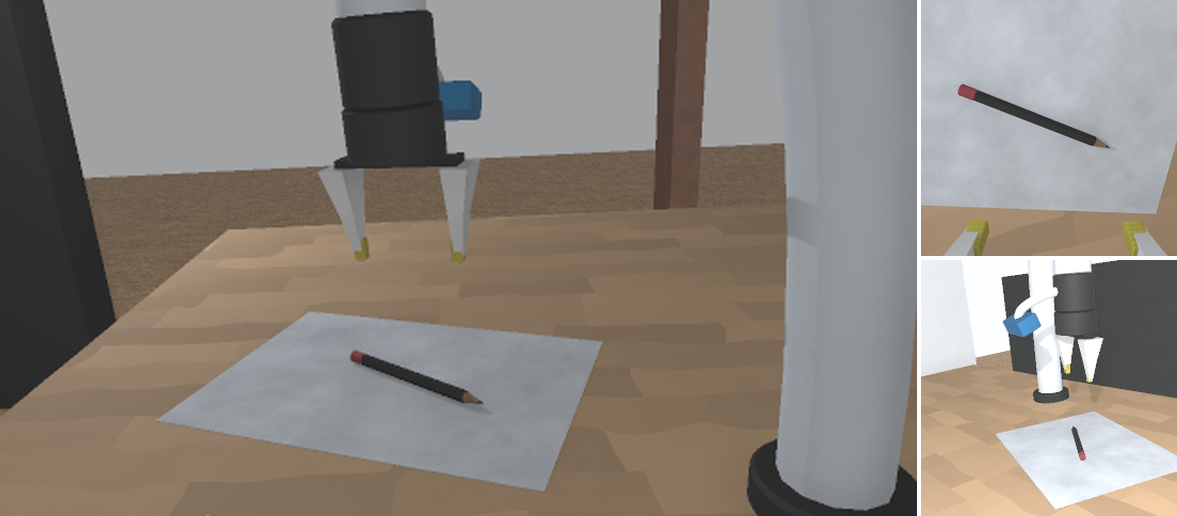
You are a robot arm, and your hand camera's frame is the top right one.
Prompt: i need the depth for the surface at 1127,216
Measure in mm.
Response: 260 mm

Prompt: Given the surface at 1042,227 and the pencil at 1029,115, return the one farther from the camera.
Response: the surface at 1042,227

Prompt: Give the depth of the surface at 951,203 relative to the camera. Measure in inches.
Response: 9.9 in

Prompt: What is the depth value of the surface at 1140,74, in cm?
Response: 20.2 cm

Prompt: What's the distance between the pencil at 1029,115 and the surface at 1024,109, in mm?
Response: 7 mm

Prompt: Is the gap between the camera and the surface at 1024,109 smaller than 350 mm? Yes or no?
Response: yes

